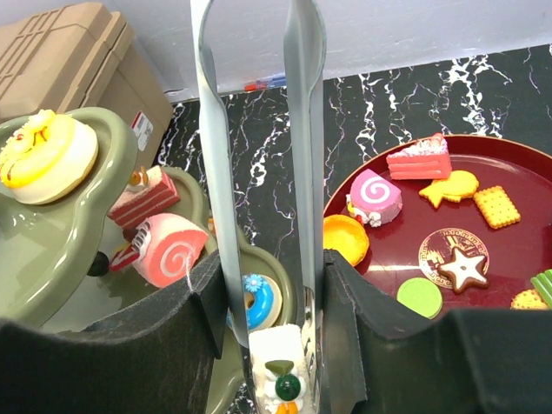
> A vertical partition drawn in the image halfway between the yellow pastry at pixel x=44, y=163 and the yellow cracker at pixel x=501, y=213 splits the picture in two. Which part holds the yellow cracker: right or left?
right
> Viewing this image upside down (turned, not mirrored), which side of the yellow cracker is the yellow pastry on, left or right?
right
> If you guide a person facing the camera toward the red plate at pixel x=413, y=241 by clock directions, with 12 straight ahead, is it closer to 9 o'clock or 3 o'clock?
9 o'clock
